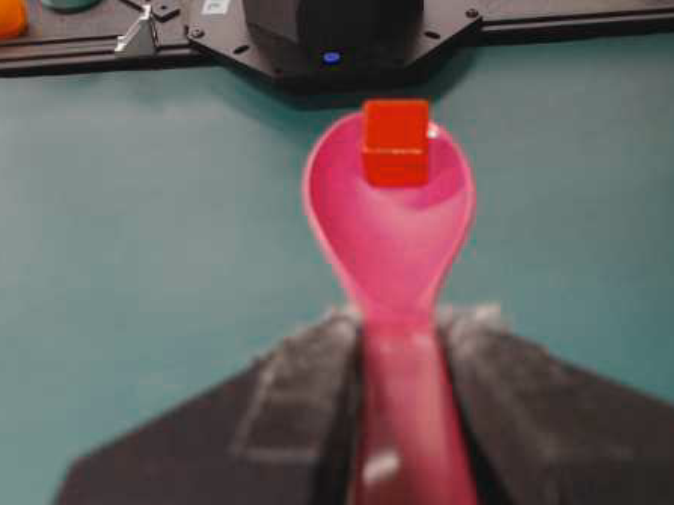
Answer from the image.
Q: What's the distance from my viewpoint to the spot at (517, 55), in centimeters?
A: 68.5 cm.
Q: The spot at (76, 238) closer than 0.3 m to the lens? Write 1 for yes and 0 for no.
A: 0
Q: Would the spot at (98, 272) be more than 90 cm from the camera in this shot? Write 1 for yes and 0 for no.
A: 0
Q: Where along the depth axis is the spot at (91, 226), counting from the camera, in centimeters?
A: 56.5 cm.
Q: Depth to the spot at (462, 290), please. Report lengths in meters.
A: 0.510 m.
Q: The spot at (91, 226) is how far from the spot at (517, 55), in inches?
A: 12.5 in.
